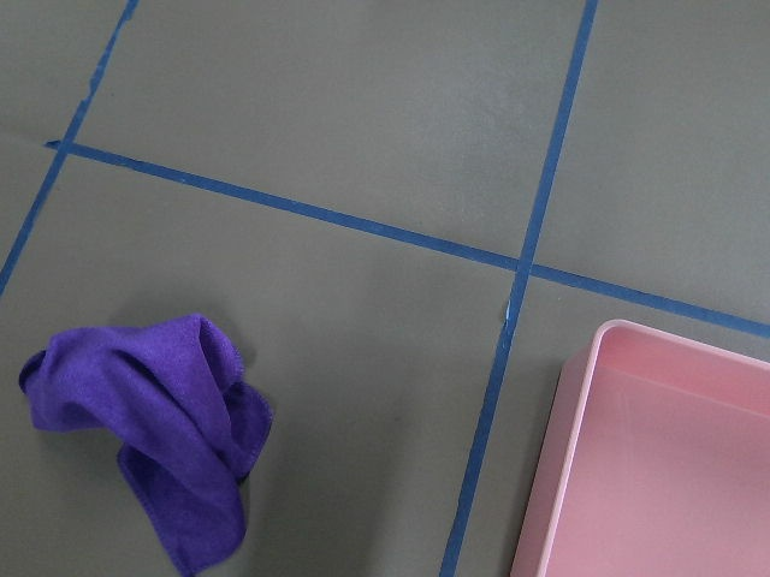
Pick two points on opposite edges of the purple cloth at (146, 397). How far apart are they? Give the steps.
Real size ≈ 15.7 cm
Opposite edges: (78, 328), (241, 494)
Size in the image = √((241 - 78)² + (494 - 328)²) = 233 px
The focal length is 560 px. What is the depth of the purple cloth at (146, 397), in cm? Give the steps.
Distance = focal length · real size / size in the image = 560 · 15.7 / 233 = 37.7 cm
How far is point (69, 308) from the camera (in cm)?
44.8
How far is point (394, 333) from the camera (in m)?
0.429
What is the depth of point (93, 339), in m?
0.334
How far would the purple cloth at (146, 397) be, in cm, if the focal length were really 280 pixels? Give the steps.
Distance = focal length · real size / size in the image = 280 · 15.7 / 233 = 18.9 cm
